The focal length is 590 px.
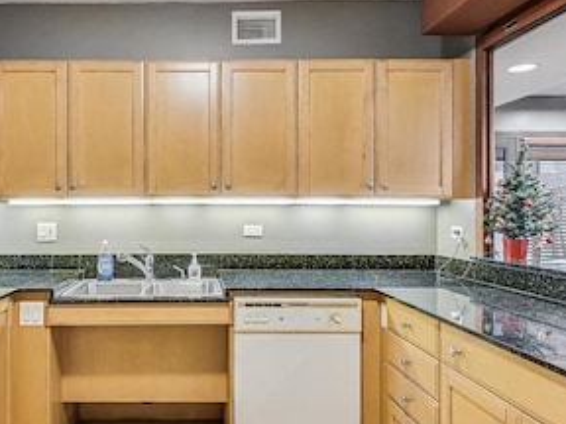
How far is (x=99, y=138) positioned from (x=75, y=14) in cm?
82

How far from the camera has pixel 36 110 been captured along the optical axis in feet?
10.3

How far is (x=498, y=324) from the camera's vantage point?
7.01 feet

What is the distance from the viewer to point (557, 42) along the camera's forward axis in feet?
9.94

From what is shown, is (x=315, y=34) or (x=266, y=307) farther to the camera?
(x=315, y=34)

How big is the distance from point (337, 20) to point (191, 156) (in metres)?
1.20

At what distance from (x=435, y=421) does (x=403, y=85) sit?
6.10ft

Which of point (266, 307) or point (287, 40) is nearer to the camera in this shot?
point (266, 307)

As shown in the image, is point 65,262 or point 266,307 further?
point 65,262

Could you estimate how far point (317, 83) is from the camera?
338 cm

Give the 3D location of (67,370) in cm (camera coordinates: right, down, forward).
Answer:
(-117, 86, 304)

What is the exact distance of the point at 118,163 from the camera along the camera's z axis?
3198 mm

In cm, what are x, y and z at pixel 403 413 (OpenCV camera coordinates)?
(52, 90, 271)

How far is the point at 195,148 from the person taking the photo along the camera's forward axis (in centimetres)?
327

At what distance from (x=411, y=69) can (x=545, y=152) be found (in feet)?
3.29

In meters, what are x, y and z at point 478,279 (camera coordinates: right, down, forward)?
(0.99, 0.36, 3.30)

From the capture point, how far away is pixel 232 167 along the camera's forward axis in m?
3.30

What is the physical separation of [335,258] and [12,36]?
7.66 feet

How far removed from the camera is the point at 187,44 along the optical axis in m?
3.51

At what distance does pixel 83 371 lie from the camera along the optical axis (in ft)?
10.0

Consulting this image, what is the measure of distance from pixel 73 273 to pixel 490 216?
2.30 metres
